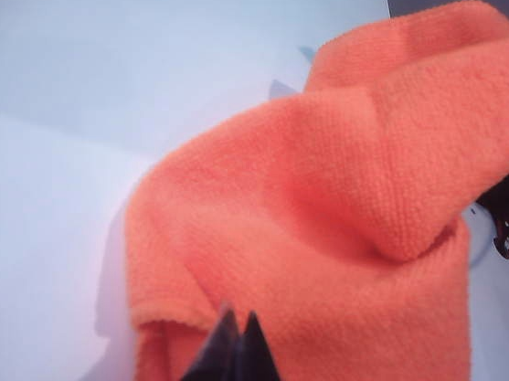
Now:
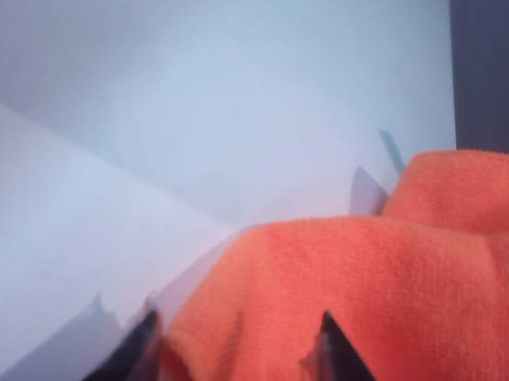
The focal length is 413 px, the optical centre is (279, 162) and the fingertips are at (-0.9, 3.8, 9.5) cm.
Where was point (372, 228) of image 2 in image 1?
[258, 118]
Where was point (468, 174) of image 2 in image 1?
[361, 48]
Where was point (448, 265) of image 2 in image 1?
[330, 123]
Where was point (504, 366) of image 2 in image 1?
[393, 195]
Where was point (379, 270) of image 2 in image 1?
[281, 151]
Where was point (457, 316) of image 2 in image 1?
[345, 165]
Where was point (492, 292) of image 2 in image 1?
[372, 133]
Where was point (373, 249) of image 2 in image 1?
[269, 136]
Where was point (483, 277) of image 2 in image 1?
[364, 122]
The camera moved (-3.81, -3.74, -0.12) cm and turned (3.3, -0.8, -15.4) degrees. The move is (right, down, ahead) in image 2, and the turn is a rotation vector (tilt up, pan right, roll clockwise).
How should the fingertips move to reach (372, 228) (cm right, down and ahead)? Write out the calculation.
Match in image 1: (258, 118)
Lens distortion: small
Without the rotation = (258, 118) rotated by (-3.3, 0.8, 15.4) degrees = (273, 138)
Shift in x = 273 - 372 = -99 px
Pixels from centre = 273 - 279 = -6 px
Depth = (focal length · move right - pixels from centre · move ahead) / shift = (413 · (-3.81) - (-6) · (-0.12)) / (-99) = (-1573.53 - 0.72) / (-99) = -1574.25 / (-99) = 15.9 cm
Right of the camera = (x - centre x) · depth / focal length = (372 - 279) · 15.9 / 413 = 3.6 cm
Down from the camera = (y - centre y) · depth / focal length = (228 - 162) · 15.9 / 413 = 2.5 cm
Offset = (right, down, depth) - fingertips = (3.6, 2.5, 15.9) - (-0.9, 3.8, 9.5) = (4.5, -1.3, 6.4) cm
Between the fingers? no
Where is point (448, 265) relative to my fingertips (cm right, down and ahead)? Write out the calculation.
Match in image 1: (330, 123)
Lens distortion: small
Without the rotation = (330, 123) rotated by (-3.3, 0.8, 15.4) degrees = (341, 162)
Shift in x = 341 - 448 = -107 px
Pixels from centre = 341 - 279 = 62 px
Depth = (focal length · move right - pixels from centre · move ahead) / shift = (413 · (-3.81) - 62 · (-0.12)) / (-107) = (-1573.53 - (-7.44)) / (-107) = -1566.09 / (-107) = 14.6 cm
Right of the camera = (x - centre x) · depth / focal length = (448 - 279) · 14.6 / 413 = 6.0 cm
Down from the camera = (y - centre y) · depth / focal length = (265 - 162) · 14.6 / 413 = 3.6 cm
Offset = (right, down, depth) - fingertips = (6.0, 3.6, 14.6) - (-0.9, 3.8, 9.5) = (6.9, -0.2, 5.1) cm
Between the fingers? no
